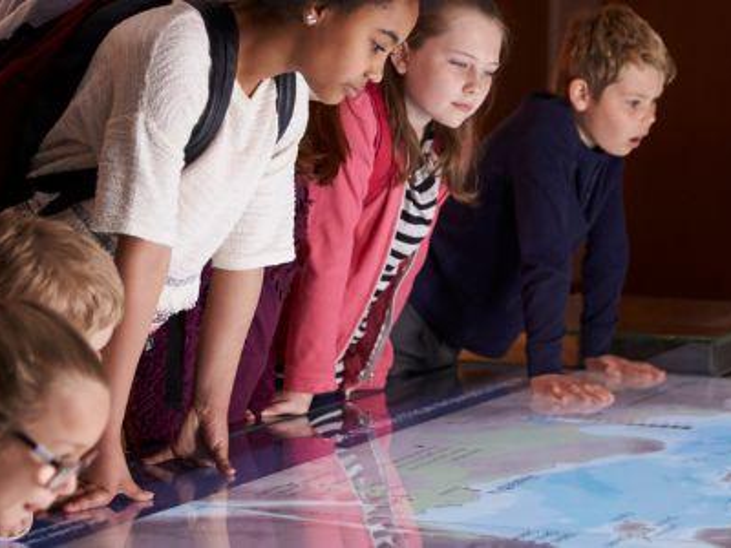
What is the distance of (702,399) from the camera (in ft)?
10.9

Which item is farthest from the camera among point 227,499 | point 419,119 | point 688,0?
point 688,0

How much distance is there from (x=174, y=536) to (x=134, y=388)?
20.5 inches

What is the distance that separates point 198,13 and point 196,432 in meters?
0.53

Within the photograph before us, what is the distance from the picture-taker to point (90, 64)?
2527 mm

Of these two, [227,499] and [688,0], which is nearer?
[227,499]

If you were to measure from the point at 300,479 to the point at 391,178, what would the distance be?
764 mm

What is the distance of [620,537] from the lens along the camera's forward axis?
2.35 m

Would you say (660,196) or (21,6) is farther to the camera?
(660,196)

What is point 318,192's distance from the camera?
317cm

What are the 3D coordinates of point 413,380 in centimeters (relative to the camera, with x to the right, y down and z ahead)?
(7, 15, 346)

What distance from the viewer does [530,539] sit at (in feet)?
7.67

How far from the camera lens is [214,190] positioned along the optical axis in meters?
2.60

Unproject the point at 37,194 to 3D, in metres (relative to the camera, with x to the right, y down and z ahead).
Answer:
(-0.34, -0.08, 2.56)

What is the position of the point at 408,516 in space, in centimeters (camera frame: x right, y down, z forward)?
(4, 24, 243)

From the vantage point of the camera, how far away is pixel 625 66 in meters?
3.64

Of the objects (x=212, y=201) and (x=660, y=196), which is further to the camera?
(x=660, y=196)

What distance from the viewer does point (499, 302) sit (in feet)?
12.2

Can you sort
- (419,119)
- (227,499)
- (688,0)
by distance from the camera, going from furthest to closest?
(688,0) → (419,119) → (227,499)

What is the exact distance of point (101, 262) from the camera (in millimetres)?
2244

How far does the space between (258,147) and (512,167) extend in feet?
3.43

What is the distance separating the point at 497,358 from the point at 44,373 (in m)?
2.02

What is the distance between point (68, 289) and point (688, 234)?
6388 millimetres
